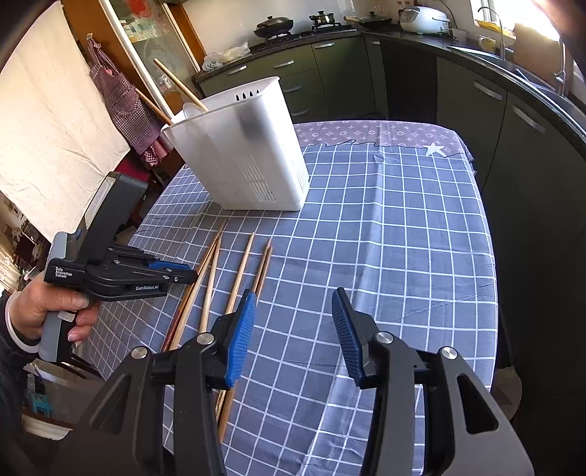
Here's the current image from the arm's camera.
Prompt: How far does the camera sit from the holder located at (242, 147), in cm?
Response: 20.9 centimetres.

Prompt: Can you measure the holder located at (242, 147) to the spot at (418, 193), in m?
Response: 0.213 metres.

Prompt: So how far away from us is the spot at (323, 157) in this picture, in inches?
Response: 13.1 inches.

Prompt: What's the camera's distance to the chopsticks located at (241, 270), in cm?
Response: 25.6 centimetres.

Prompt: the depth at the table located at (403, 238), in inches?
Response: 8.7 inches.

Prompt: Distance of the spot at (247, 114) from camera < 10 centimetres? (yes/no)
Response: No.

